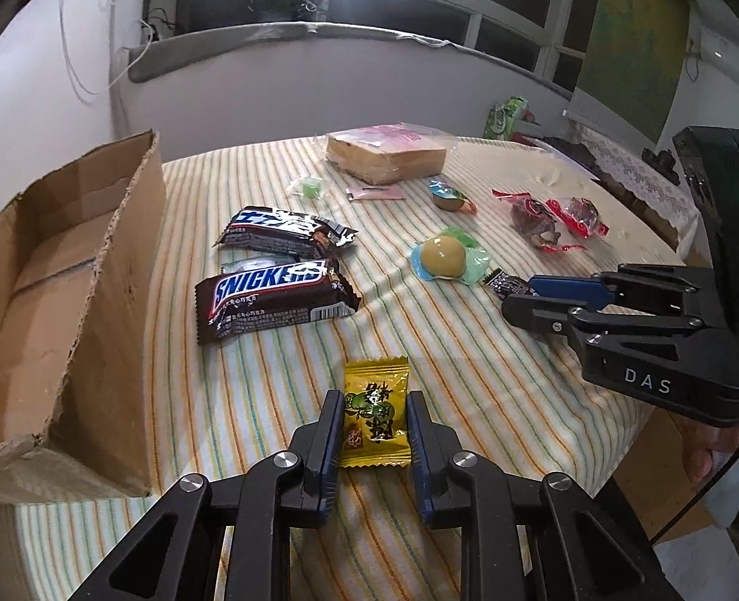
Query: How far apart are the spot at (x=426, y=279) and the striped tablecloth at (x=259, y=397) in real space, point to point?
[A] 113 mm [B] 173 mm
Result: A
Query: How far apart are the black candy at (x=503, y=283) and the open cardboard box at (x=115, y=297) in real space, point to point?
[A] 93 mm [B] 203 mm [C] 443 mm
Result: B
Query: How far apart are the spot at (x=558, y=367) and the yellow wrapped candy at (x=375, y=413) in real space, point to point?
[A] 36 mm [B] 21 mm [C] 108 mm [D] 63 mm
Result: C
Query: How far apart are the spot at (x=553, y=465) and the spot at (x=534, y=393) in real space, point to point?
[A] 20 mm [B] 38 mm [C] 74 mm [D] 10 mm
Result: B
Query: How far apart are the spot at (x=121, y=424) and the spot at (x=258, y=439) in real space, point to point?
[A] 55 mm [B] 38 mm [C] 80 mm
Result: A
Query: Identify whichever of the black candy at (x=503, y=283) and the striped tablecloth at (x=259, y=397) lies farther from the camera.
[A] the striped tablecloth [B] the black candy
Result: B
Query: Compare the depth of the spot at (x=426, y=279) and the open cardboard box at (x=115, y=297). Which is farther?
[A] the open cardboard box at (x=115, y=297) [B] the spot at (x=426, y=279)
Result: B
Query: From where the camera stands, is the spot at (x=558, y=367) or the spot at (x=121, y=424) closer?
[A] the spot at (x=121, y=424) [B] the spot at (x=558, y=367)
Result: A
